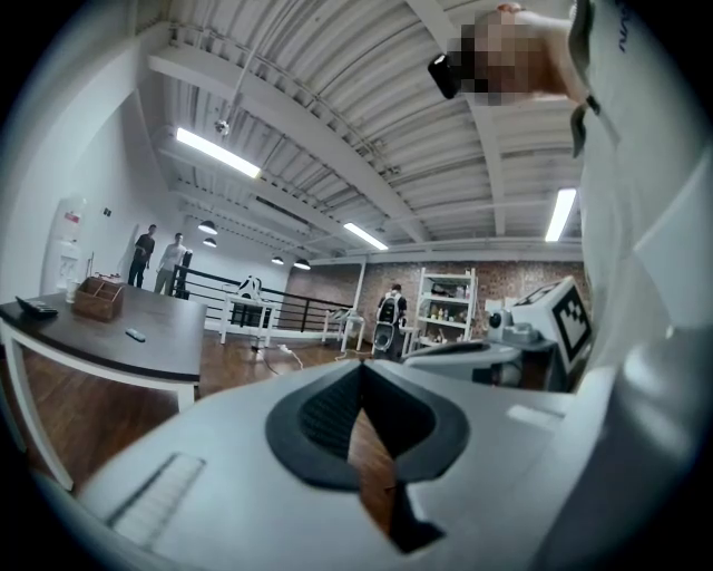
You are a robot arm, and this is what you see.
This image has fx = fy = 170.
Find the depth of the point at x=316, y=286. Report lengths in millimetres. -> 6123 millimetres
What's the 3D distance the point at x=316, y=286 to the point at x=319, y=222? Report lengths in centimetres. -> 281.7 centimetres
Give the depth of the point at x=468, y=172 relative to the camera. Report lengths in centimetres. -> 182.5 centimetres
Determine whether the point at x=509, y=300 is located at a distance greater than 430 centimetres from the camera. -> no
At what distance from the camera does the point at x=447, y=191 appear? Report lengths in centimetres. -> 233.2 centimetres
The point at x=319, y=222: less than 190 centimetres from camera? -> no
